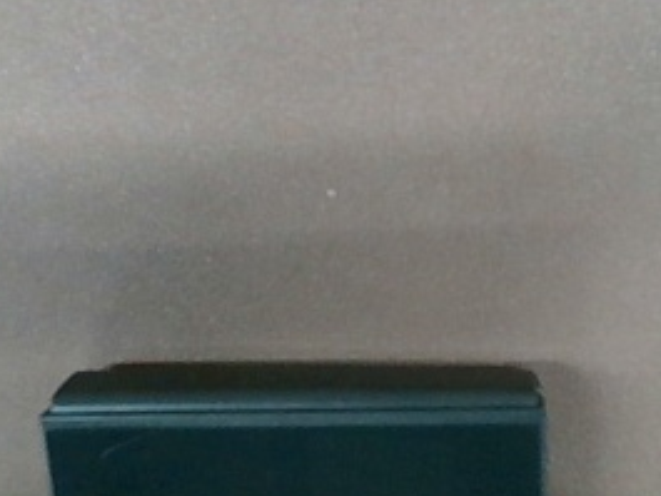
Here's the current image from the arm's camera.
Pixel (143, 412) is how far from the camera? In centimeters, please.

Pixel (143, 412) appears at a camera distance of 13.4 centimetres.

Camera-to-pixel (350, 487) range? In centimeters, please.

From the lens, pixel (350, 487) is about 13.3 centimetres away.

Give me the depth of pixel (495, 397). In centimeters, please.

Relative to the camera, pixel (495, 397) sits at a depth of 13.0 centimetres.

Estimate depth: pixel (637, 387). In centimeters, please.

The picture puts pixel (637, 387) at a depth of 13.9 centimetres.

